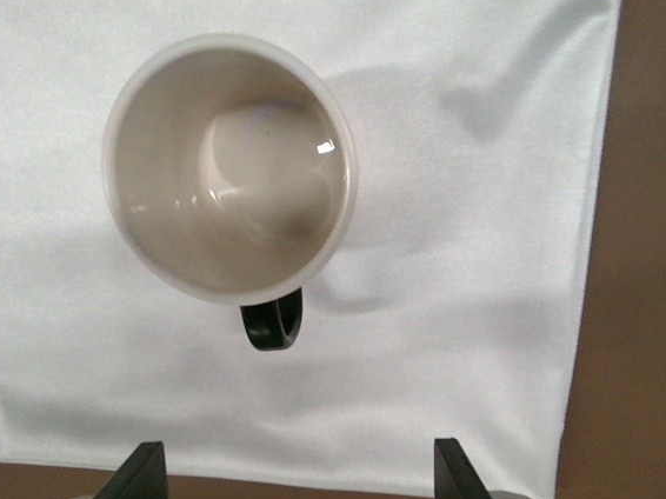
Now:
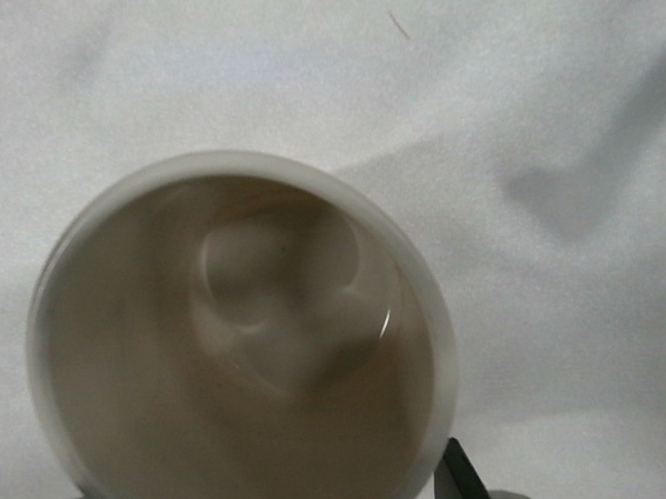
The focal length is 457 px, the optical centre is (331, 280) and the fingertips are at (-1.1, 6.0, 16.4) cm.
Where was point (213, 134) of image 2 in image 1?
[231, 29]
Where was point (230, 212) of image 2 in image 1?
[233, 102]
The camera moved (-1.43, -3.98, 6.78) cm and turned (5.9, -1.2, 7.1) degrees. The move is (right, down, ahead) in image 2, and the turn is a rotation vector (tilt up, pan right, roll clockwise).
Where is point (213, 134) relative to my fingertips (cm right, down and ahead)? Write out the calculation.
Match in image 1: (231, 29)
Lens distortion: small, but the point shifts too little to triangulate reliably
Estimated depth ~ 16.9 cm
Right of the camera = (x - centre x) * depth / focal length = (213 - 331) * 16.9 / 457 = -4.4 cm
Down from the camera = (y - centre y) * depth / focal length = (134 - 280) * 16.9 / 457 = -5.4 cm
Offset = (right, down, depth) - fingertips = (-4.4, -5.4, 16.9) - (-1.1, 6.0, 16.4) = (-3.3, -11.4, 0.5) cm
Between the fingers? no
